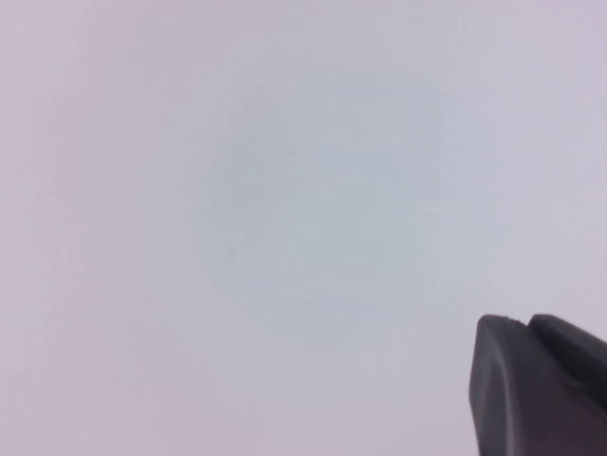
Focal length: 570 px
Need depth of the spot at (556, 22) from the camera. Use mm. About 450 millimeters
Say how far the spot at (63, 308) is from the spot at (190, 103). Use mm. About 197 millimeters
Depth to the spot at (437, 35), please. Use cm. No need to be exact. About 45 centimeters
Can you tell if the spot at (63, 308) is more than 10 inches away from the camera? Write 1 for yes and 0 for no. 1
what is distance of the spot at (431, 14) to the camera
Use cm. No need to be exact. About 45 centimeters
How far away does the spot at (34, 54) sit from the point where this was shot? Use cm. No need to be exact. About 45 centimeters
